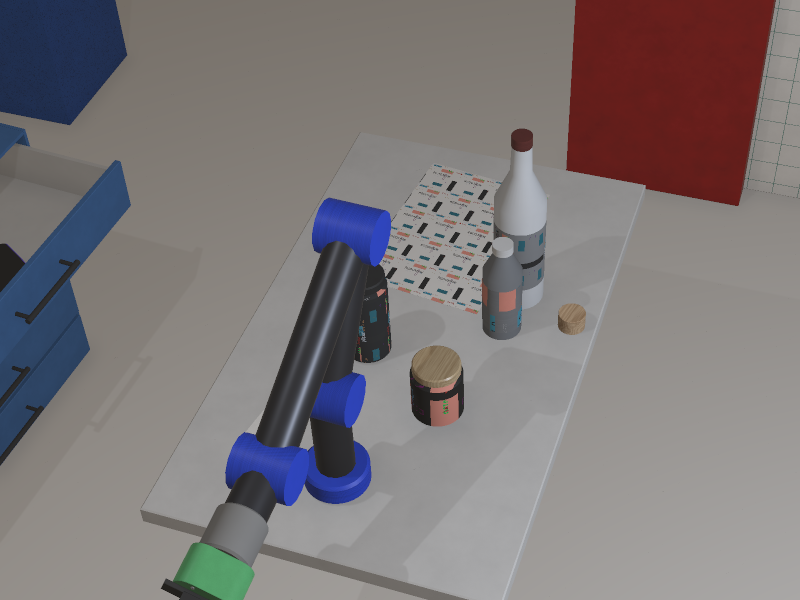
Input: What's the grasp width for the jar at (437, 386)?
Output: 0.07 m
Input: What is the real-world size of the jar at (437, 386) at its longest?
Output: 0.11 m
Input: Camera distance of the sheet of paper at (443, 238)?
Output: 2.20 m
